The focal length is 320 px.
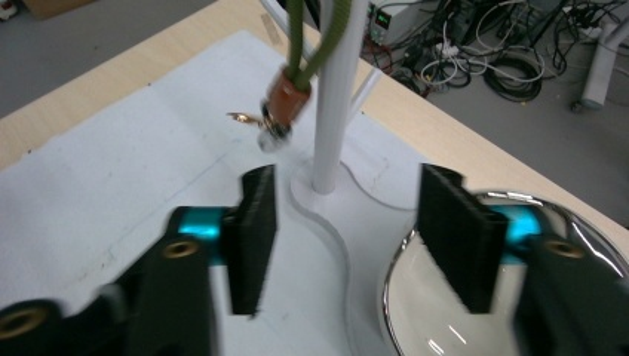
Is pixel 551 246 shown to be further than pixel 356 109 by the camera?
No

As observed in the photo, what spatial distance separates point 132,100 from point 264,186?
311 millimetres

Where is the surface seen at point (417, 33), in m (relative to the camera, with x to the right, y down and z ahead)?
(0.436, -0.610, 1.346)

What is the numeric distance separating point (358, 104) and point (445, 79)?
1115 millimetres

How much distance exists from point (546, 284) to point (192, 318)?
63mm

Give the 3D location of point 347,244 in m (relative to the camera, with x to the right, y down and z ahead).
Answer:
(0.027, 0.052, 0.256)

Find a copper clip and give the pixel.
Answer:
(275, 111)

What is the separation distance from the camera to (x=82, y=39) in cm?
124.7

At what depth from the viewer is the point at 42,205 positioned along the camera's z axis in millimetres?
277

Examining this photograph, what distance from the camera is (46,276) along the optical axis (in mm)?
250

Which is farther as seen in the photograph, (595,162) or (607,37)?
(607,37)

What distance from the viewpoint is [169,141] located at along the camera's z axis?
1.027 ft

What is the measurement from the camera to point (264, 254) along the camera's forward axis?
91mm

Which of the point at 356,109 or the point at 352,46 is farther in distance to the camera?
the point at 356,109

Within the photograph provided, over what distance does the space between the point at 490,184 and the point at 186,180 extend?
29.2 cm

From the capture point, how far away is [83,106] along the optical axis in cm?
35.0

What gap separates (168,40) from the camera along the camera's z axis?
0.409m

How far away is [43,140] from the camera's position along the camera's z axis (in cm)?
32.6
